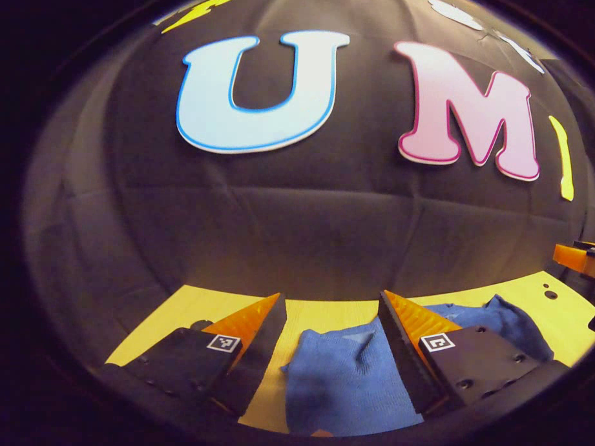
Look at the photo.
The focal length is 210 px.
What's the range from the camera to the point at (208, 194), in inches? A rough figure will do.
12 in, roughly.
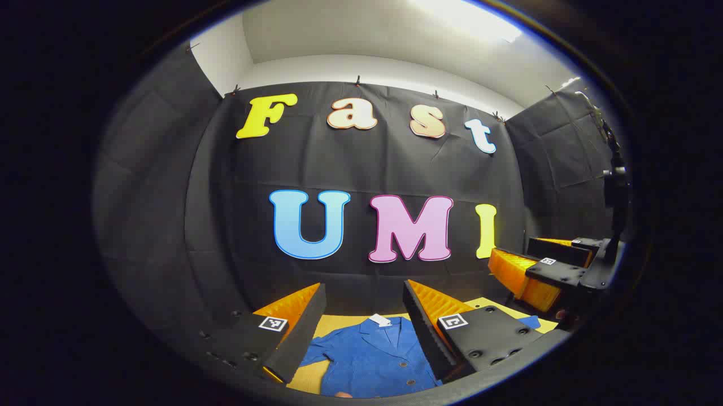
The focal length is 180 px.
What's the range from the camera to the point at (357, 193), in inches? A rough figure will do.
29 in, roughly.
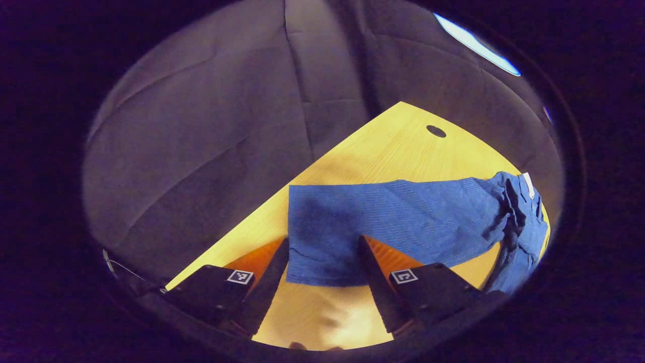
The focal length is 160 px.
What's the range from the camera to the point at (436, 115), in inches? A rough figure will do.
13 in, roughly.
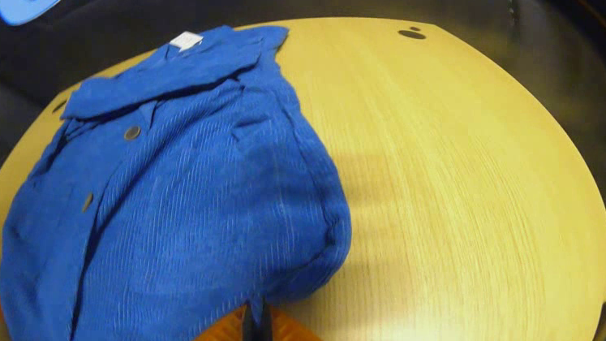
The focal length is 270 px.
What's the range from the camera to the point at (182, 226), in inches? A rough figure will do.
7 in, roughly.
